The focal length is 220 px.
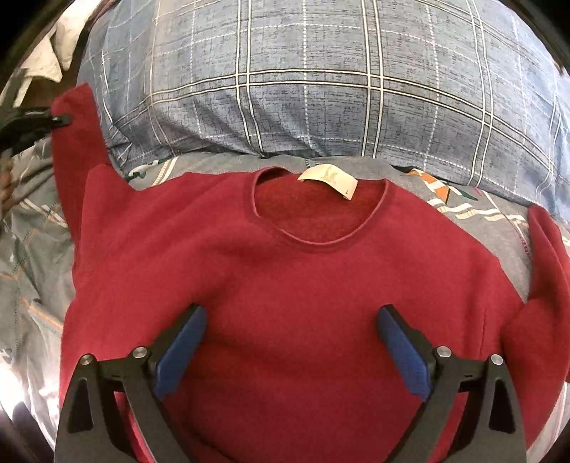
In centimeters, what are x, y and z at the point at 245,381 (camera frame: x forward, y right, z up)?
(9.6, -2.2, -7.2)

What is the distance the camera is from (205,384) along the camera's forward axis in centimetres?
9.4

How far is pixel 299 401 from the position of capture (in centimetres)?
8.7

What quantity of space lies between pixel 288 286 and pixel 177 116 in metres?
0.282

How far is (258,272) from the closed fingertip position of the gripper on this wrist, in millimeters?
28

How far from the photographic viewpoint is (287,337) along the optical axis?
0.110 m

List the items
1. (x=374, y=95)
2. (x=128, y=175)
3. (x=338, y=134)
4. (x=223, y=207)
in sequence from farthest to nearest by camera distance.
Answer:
1. (x=128, y=175)
2. (x=338, y=134)
3. (x=374, y=95)
4. (x=223, y=207)

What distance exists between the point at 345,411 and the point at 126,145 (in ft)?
1.536

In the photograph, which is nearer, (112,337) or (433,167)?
(112,337)

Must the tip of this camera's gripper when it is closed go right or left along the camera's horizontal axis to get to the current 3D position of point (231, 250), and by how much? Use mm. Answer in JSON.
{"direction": "left", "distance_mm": 37}

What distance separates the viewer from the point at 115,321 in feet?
0.357

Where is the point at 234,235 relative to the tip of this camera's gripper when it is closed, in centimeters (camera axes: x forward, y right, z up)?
(0.8, -3.6, 4.1)

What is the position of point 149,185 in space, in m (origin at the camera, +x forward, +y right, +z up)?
(0.247, -0.189, 0.080)

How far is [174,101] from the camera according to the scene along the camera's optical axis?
0.758 feet

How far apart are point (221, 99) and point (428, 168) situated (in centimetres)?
28.0

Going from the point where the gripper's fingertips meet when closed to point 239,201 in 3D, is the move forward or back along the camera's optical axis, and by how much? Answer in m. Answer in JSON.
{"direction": "forward", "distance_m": 0.033}

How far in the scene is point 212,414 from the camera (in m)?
0.083

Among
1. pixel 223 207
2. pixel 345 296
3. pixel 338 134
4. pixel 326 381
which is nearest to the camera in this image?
pixel 326 381

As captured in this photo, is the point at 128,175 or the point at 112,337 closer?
the point at 112,337

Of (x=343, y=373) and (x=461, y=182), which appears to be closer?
(x=343, y=373)

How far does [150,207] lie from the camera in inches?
7.33

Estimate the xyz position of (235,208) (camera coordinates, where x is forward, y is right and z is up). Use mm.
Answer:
(159, -39, 26)

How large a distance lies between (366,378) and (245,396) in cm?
6.2

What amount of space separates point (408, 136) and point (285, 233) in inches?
8.06

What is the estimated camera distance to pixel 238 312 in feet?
0.395

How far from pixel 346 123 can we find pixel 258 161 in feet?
0.396

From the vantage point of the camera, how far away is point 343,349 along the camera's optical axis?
10.2 cm
